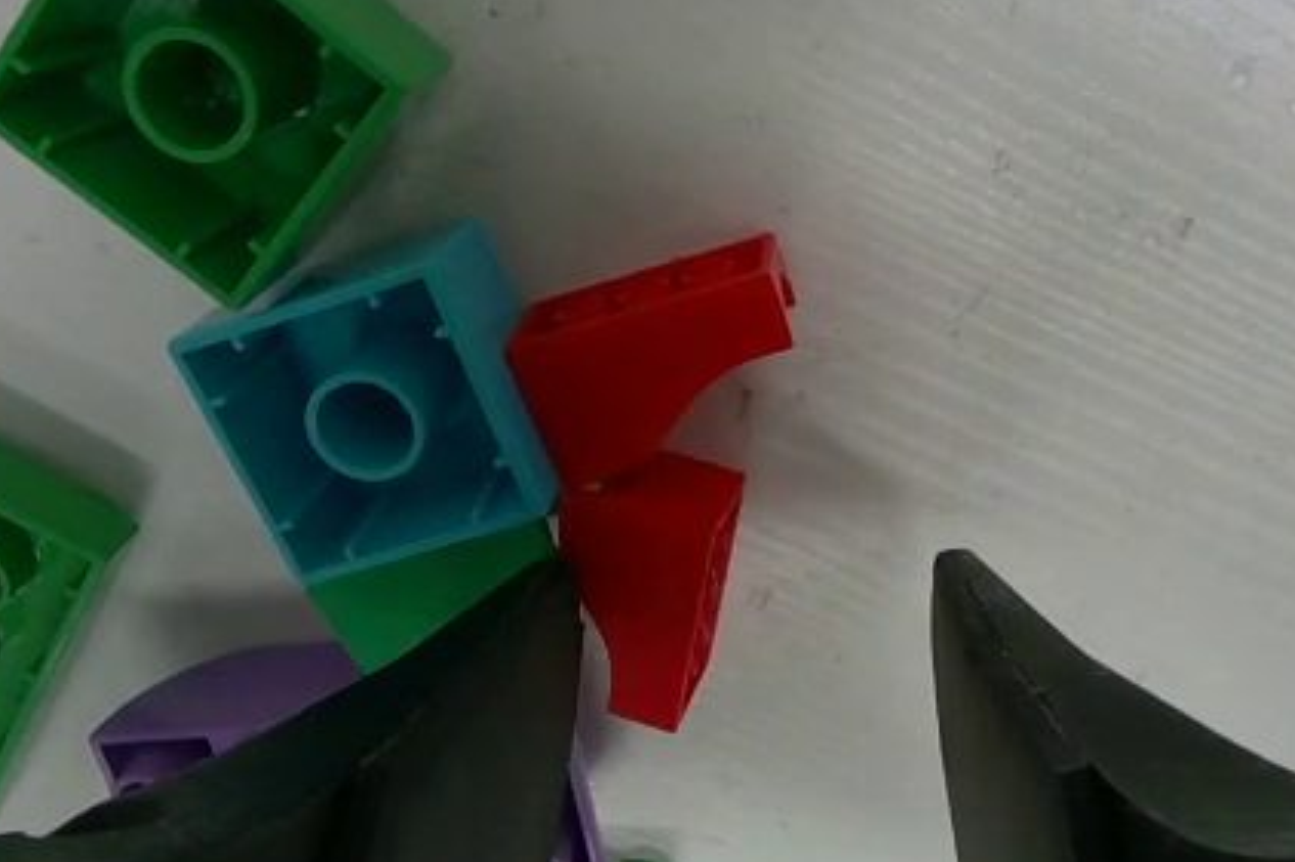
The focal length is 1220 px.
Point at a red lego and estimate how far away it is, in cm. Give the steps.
Location: (612, 360)
Endpoints: (530, 405), (786, 320)
Size in pixels = √((786 − 530)² + (405 − 320)²) = 270 px
Actual size ≈ 3.1 cm
Distance = focal length × actual size ÷ size in pixels = 1220 × 3.1 ÷ 270 = 14.0 cm
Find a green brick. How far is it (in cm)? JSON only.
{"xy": [201, 69], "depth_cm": 12.3}
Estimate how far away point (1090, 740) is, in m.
0.09
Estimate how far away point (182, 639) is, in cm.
17.1
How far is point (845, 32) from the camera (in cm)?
13.5
